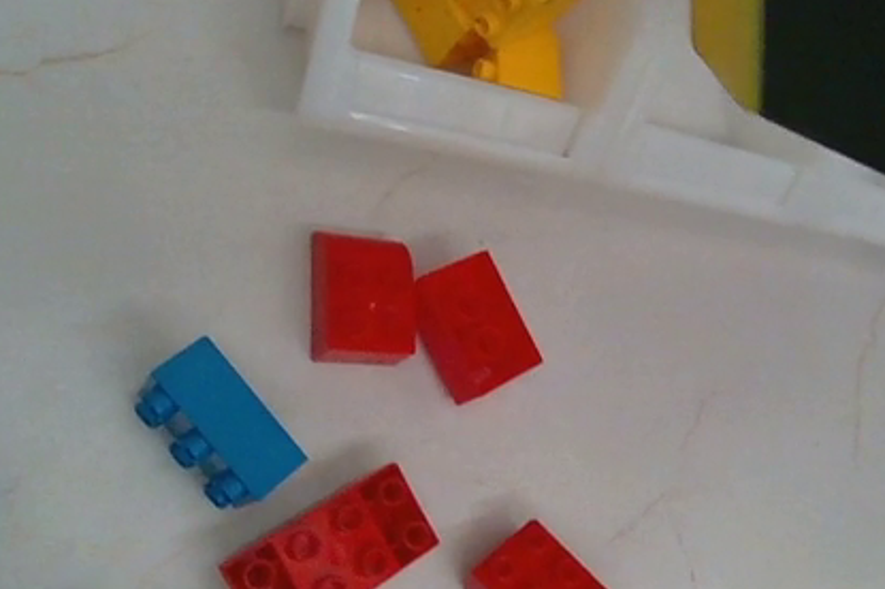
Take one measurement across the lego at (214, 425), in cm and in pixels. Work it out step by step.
True size ≈ 4.6 cm
Edge pixels: (163, 364), (269, 490)
Apparent size = √((269 − 163)² + (490 − 364)²) = 165 px
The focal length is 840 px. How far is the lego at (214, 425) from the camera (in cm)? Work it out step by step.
Depth = focal length × true size ÷ apparent size = 840 × 4.6 ÷ 165 = 23.4 cm
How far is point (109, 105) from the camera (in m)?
0.28
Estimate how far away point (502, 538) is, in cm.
31.2
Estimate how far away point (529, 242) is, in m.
0.35
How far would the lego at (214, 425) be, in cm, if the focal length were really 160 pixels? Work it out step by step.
Depth = focal length × true size ÷ apparent size = 160 × 4.6 ÷ 165 = 4.5 cm
